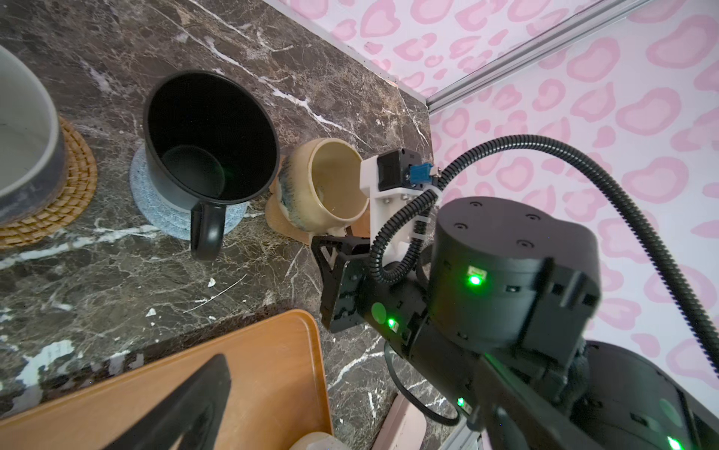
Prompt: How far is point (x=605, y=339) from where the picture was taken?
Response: 47.1 cm

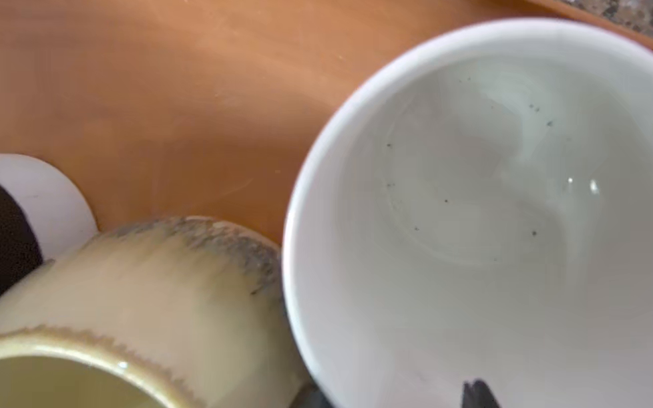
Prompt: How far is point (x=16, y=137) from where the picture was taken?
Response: 20.2 cm

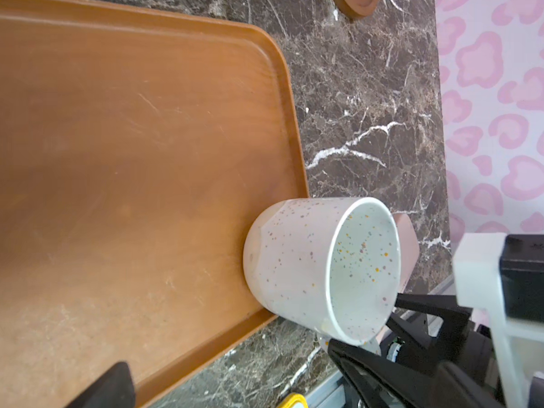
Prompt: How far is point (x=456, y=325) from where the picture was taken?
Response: 21.1 cm

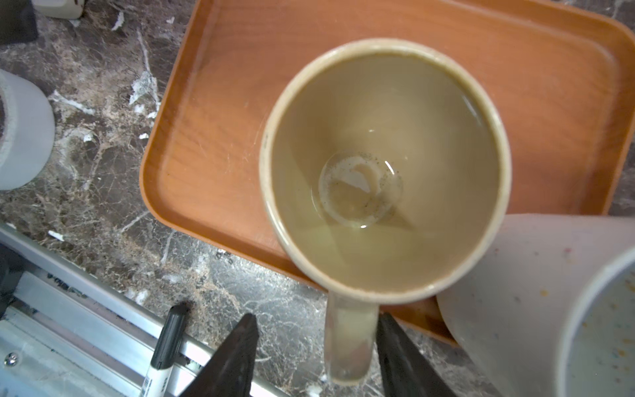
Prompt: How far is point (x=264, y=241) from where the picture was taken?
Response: 16.7 cm

